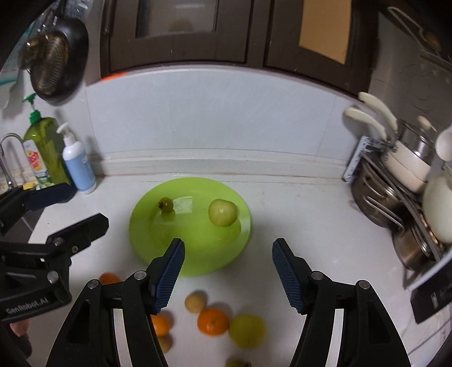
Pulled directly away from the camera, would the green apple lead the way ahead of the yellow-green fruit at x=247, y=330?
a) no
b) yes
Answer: b)
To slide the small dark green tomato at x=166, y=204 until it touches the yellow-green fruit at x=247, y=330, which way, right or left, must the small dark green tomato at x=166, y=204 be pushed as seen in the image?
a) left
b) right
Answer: b)
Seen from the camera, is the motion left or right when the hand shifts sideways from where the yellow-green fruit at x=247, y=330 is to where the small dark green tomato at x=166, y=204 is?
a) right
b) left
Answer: b)
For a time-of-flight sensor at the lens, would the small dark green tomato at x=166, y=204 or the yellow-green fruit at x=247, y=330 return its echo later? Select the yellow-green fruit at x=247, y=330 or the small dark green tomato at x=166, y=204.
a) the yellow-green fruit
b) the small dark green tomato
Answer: b)
